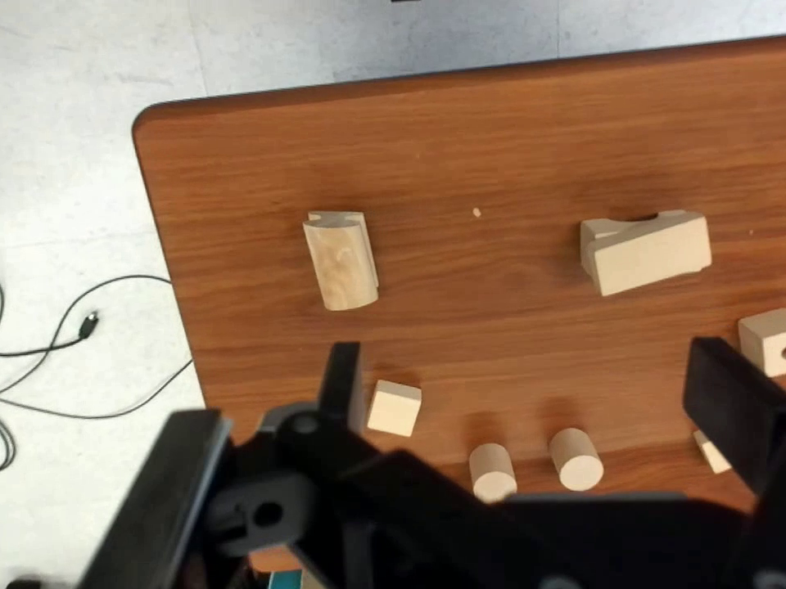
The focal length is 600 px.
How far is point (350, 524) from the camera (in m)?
0.10
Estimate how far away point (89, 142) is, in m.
1.07
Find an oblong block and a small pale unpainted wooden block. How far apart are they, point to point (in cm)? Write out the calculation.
Oblong block: pixel (576, 460), depth ≈ 38.7 cm
Small pale unpainted wooden block: pixel (398, 397), depth ≈ 38.4 cm
Difference in the image plane ≈ 12.2 cm
Depth difference = 38.7 − 38.4 = 0.3 cm
Total distance = √(difference in the image plane² + depth difference²) = √(12.2² + 0.3²) = 12.2 cm
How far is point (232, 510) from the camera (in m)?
0.11
